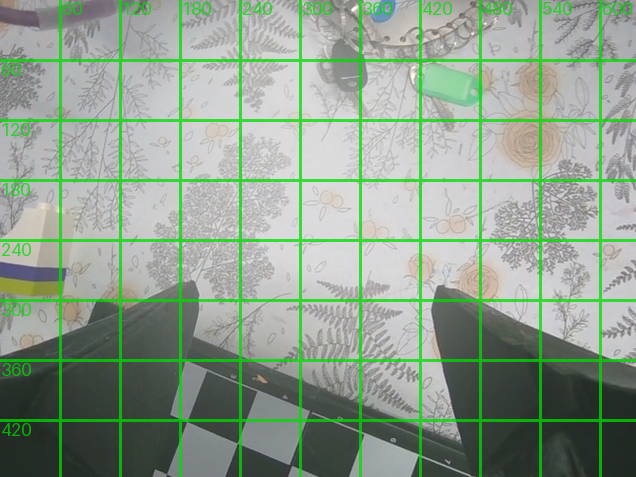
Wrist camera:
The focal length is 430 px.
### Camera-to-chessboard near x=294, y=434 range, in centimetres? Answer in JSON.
{"result_cm": 27.0}

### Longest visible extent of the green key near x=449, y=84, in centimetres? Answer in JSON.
{"result_cm": 5.3}

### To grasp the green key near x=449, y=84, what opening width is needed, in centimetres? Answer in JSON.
{"result_cm": 2.3}

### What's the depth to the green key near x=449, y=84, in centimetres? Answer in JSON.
{"result_cm": 29.5}

